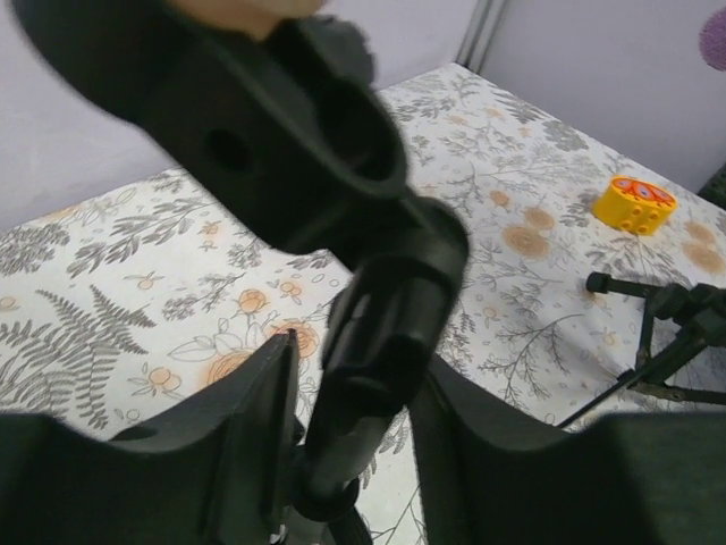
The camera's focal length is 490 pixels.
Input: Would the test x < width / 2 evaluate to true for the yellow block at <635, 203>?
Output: no
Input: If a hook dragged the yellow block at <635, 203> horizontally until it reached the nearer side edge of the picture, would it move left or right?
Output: right
